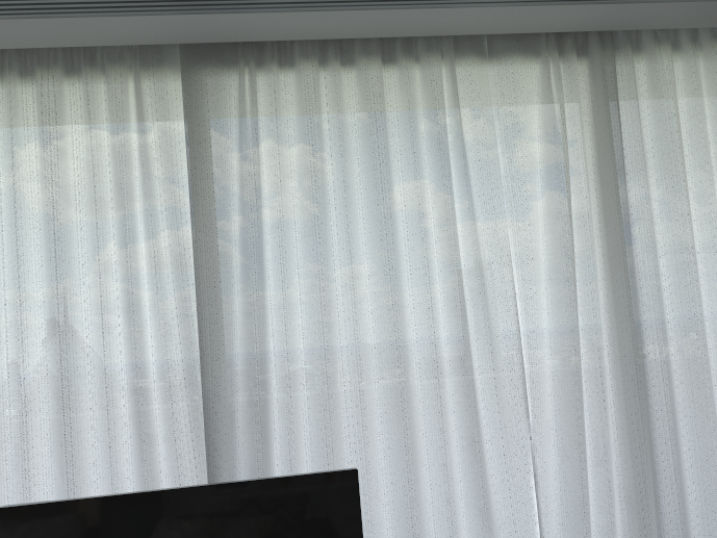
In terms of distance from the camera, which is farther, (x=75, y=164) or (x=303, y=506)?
(x=75, y=164)

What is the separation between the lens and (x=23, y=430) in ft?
9.74

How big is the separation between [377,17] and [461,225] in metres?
0.79

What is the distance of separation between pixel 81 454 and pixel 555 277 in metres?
1.71

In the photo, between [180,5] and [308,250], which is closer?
[180,5]

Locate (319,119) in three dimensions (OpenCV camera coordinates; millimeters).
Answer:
(-133, -518, 3158)

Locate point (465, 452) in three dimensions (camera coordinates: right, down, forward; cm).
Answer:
(37, 63, 317)

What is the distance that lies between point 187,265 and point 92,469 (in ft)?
2.40

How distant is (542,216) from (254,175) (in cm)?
105

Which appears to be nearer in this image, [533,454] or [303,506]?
[303,506]

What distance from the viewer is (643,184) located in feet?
10.9

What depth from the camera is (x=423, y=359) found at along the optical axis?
3198 millimetres

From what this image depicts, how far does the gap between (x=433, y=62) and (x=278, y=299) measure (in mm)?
994

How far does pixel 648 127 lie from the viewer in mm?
3416

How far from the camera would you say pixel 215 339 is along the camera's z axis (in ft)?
10.0

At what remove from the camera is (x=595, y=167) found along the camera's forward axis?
3.37 metres

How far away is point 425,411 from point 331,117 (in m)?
1.07

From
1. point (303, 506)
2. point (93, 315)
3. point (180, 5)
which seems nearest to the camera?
point (303, 506)

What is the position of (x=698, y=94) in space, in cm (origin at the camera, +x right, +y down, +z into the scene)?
(127, -65, 339)

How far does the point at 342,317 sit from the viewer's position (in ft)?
10.4

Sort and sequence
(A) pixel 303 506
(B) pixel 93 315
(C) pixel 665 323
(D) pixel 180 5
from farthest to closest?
1. (C) pixel 665 323
2. (B) pixel 93 315
3. (D) pixel 180 5
4. (A) pixel 303 506

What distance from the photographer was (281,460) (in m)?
3.09

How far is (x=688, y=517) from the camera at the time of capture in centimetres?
330
